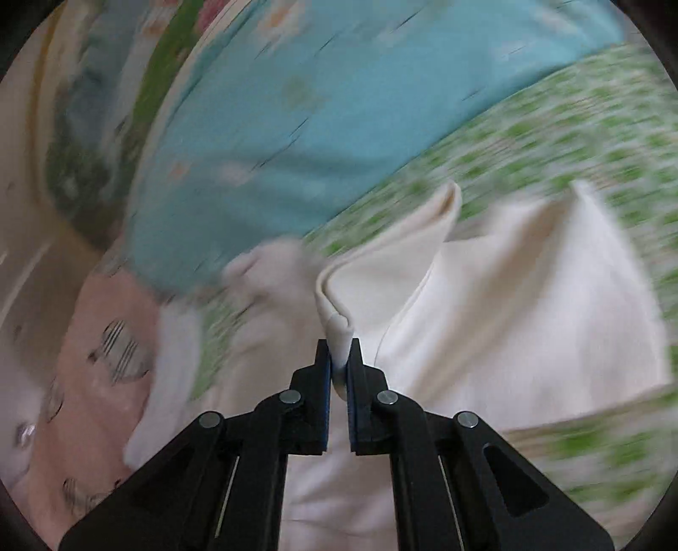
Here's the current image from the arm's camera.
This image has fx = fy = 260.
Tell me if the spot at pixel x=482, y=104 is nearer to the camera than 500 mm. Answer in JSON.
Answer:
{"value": true}
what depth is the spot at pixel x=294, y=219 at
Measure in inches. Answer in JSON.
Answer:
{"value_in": 18.5}
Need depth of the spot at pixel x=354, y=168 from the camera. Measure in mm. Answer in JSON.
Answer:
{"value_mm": 383}
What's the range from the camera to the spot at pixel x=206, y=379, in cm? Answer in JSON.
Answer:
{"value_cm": 57.6}
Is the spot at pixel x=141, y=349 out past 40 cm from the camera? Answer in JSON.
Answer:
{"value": true}
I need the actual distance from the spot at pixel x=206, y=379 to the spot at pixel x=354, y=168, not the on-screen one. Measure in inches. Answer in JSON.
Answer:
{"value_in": 23.4}
